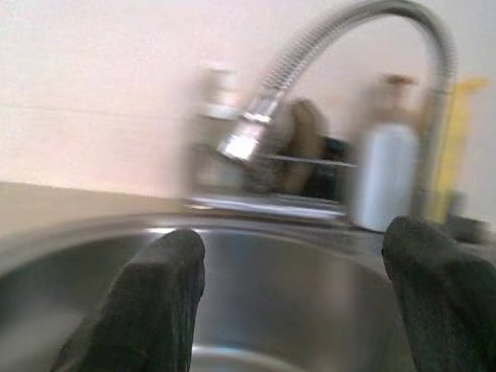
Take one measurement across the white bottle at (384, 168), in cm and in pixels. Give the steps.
True span ~ 18.9 cm
Edge pixels: (377, 230), (396, 75)
Span in pixels = sqrt((396 - 377)**2 + (230 - 75)**2) = 156 px
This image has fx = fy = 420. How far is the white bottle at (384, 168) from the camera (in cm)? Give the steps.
Distance from the camera = focal length * true span / span in pixels = 420 * 18.9 / 156 = 50.9 cm
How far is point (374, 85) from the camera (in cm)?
55.5
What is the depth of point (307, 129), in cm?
49.6
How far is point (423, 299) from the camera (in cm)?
7.9
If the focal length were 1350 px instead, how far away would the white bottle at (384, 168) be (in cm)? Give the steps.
Distance from the camera = focal length * true span / span in pixels = 1350 * 18.9 / 156 = 163.6 cm
